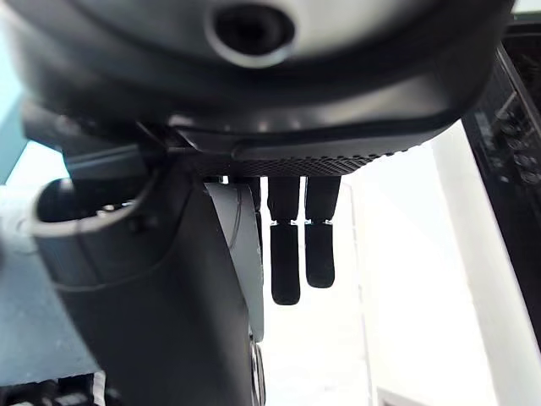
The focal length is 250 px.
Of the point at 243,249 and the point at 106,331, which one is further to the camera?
the point at 243,249

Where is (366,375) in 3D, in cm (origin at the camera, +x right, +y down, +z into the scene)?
(18.8, 31.5, 49.2)

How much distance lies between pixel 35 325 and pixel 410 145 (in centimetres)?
13.1

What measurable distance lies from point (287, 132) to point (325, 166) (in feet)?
0.093

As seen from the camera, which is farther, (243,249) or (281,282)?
(281,282)

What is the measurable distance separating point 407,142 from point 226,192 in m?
0.071

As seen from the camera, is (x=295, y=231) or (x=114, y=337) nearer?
(x=114, y=337)

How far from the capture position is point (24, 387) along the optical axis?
0.130m

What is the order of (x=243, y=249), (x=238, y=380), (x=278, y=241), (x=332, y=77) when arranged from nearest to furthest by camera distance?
(x=332, y=77), (x=238, y=380), (x=243, y=249), (x=278, y=241)

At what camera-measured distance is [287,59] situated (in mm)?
49

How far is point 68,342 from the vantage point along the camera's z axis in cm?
9.0

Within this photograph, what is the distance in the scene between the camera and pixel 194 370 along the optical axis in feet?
0.221

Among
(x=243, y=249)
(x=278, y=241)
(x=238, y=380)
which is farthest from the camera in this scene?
(x=278, y=241)

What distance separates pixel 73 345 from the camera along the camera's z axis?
0.090 m

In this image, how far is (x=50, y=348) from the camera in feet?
0.297

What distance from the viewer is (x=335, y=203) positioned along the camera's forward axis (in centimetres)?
14.7

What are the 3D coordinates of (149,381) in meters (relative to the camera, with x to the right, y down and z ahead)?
(-0.030, 0.042, 0.063)

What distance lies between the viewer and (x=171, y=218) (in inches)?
2.21

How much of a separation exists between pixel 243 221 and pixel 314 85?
71mm

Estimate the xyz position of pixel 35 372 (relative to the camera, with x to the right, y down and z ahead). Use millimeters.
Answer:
(-87, 60, 93)

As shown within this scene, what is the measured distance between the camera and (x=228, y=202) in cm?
10.9

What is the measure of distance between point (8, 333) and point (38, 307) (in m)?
0.017
